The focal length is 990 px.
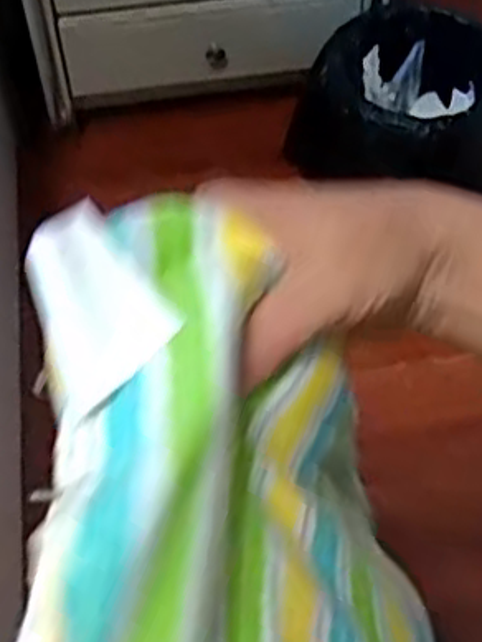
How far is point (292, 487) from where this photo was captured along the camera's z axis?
345mm

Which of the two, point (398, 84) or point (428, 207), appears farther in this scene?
point (398, 84)

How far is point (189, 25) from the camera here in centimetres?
128.2

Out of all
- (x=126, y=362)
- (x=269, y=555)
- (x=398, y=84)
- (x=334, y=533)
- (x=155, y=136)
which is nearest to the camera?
(x=126, y=362)

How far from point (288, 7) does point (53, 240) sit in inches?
42.17

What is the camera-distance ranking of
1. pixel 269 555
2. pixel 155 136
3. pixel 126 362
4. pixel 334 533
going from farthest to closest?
pixel 155 136 → pixel 334 533 → pixel 269 555 → pixel 126 362

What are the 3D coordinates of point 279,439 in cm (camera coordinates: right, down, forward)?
(1.3, 4.0, 34.2)

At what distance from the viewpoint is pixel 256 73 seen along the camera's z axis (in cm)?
134.2

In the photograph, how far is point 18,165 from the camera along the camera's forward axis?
4.509 feet

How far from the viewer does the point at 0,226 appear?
4.531 ft

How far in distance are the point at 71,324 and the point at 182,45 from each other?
1.078 metres

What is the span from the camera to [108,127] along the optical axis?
4.559ft

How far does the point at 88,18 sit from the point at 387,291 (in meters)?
1.033

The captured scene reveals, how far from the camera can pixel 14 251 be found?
1398 mm

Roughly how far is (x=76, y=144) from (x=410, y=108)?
1.582 feet

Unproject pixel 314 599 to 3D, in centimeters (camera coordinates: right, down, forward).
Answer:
(2.5, 9.3, 34.5)

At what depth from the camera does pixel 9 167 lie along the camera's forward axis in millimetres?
1366

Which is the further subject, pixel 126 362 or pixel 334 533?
pixel 334 533

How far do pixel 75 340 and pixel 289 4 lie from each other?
3.544ft

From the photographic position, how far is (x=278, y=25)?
130.2cm

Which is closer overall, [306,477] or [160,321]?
[160,321]

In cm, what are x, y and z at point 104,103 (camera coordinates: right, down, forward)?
(-19.1, -30.6, 136.4)

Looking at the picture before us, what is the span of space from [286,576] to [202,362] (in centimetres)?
8.9
